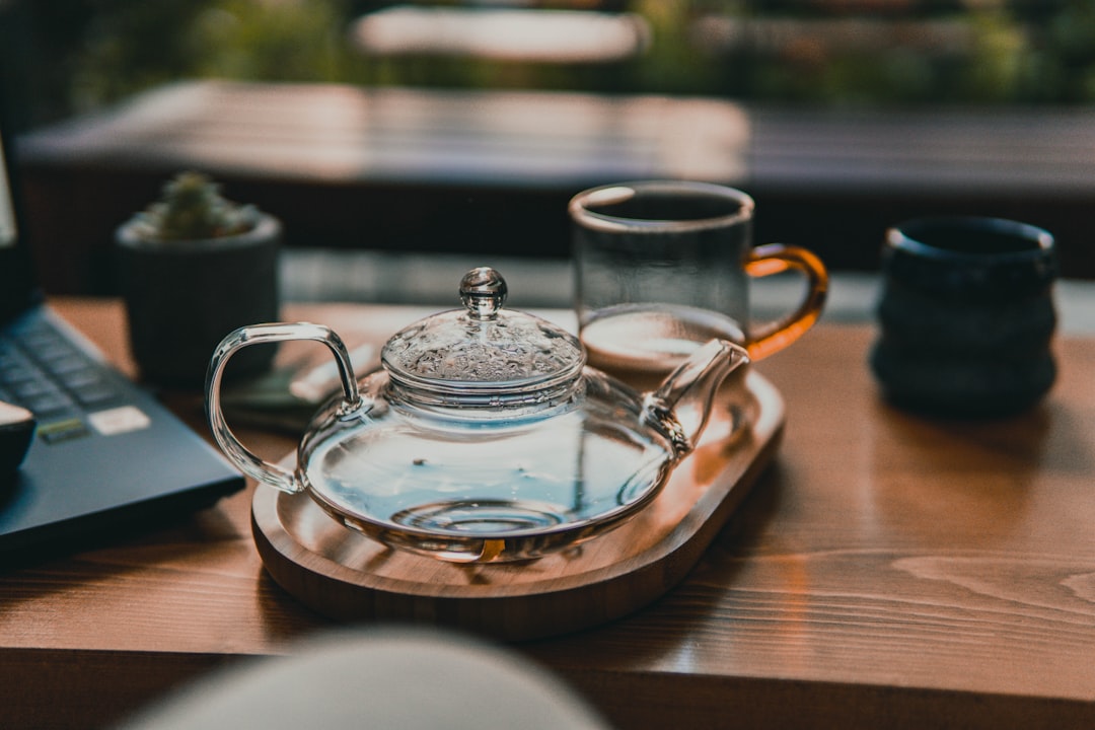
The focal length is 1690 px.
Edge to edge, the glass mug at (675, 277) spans 11.2 centimeters.
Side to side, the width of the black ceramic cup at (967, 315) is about 8.3 centimeters.
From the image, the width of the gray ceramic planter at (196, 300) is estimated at 8.6 centimeters.
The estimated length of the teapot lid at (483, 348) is 7.4 centimeters.
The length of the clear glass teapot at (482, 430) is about 17.9 centimeters.
